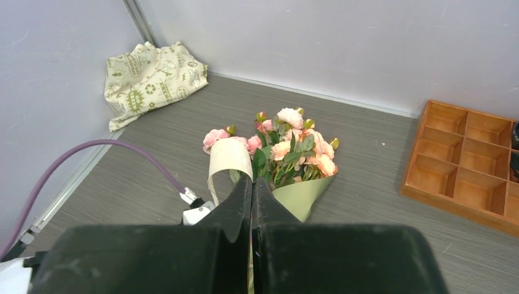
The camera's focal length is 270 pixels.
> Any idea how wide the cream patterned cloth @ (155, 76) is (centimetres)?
20.2
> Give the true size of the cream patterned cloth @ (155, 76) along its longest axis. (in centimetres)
29.7
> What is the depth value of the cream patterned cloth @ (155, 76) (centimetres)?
79.1
